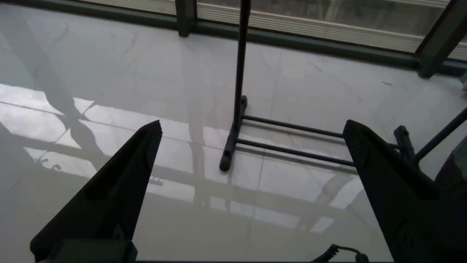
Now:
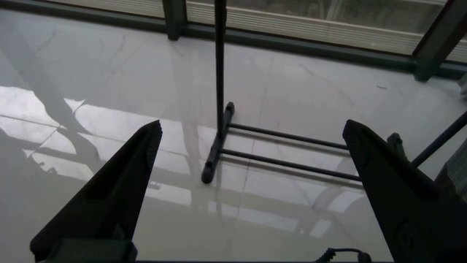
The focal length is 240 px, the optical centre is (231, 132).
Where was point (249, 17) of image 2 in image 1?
[258, 15]
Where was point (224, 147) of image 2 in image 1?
[239, 137]
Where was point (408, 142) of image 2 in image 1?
[413, 135]
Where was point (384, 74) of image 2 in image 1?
[388, 70]
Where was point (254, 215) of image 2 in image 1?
[271, 200]
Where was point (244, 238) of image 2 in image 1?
[263, 221]
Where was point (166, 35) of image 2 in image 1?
[176, 32]
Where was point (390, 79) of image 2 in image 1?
[394, 76]
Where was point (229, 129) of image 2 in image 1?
[243, 121]
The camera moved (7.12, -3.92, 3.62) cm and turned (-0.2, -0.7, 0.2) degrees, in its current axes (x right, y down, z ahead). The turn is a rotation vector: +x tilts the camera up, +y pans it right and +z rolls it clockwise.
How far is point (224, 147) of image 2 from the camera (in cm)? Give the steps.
In image 1: (239, 137)
Lens distortion: small
Corrected for the turn = (239, 137) rotated by (0.2, 0.7, -0.2) degrees = (242, 136)
Disparity in x = 242 − 224 = 18 px
Pixels from centre = 242 − 231 = 11 px
Depth = (focal length × move right − pixels from centre × move ahead) ÷ disparity = (240 × 7.12 − 11 × 3.62) ÷ 18 = (1708.8 − 39.82) ÷ 18 = 1668.98 ÷ 18 = 92.7 cm
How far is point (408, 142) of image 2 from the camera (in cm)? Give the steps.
In image 1: (413, 135)
Lens distortion: small
Corrected for the turn = (413, 135) rotated by (0.2, 0.7, -0.2) degrees = (418, 134)
Disparity in x = 418 − 408 = 10 px
Pixels from centre = 418 − 231 = 187 px
Depth = (focal length × move right − pixels from centre × move ahead) ÷ disparity = (240 × 7.12 − 187 × 3.62) ÷ 10 = (1708.8 − 676.94) ÷ 10 = 1031.86 ÷ 10 = 103.2 cm
